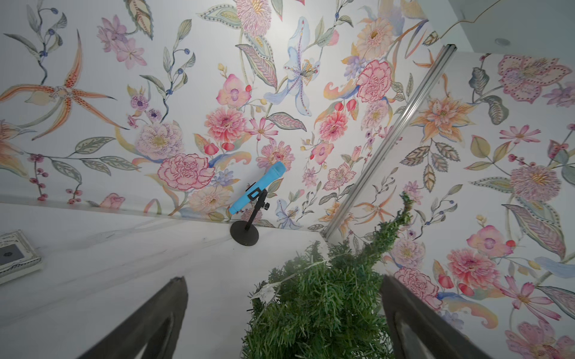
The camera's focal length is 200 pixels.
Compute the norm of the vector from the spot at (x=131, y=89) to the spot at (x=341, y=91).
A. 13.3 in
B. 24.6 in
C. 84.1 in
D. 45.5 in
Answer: B
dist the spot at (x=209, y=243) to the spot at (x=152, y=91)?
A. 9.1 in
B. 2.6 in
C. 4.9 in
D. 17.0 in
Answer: D
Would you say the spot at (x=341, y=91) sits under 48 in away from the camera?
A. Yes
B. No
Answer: A
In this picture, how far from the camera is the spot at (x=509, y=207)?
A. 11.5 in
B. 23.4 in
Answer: B
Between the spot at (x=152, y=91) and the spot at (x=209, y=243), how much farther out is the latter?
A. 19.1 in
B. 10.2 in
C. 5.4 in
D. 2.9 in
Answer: C
